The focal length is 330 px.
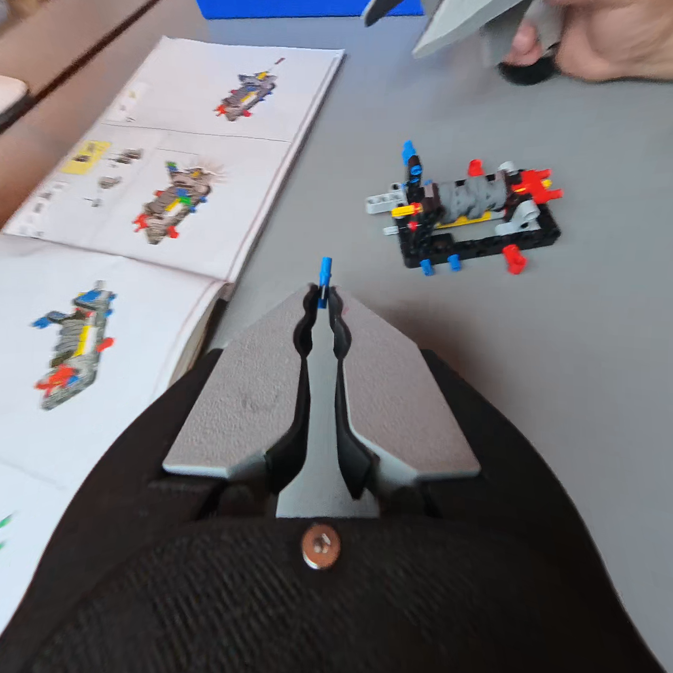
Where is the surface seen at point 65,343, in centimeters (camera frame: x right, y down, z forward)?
(-15.8, 0.3, 18.4)

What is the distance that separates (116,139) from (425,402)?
0.330m

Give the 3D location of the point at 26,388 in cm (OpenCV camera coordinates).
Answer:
(-17.2, 2.8, 17.5)

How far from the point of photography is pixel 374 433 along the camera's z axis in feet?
0.240

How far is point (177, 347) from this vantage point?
0.544 feet

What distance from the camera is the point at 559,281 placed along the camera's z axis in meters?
0.187

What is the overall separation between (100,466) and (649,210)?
290 mm

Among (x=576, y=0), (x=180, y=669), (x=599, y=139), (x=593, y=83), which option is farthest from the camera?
(x=593, y=83)

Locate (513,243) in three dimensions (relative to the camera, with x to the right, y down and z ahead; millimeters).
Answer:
(101, -55, 188)

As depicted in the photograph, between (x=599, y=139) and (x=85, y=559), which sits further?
(x=599, y=139)

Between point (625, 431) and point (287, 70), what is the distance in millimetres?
359

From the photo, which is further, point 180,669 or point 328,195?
point 328,195

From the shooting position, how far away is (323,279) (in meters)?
0.147

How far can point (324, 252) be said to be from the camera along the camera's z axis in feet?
0.674

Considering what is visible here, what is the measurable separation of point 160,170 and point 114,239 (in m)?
0.068

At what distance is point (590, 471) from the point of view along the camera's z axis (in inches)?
5.92

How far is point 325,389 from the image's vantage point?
0.562ft

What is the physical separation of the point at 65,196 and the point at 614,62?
413 millimetres

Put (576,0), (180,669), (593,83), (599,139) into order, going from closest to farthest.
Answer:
(180,669), (576,0), (599,139), (593,83)

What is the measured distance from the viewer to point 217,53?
30.2cm

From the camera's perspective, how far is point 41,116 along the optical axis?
0.950 feet

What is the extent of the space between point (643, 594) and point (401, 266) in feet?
0.563

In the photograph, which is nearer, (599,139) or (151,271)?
(151,271)
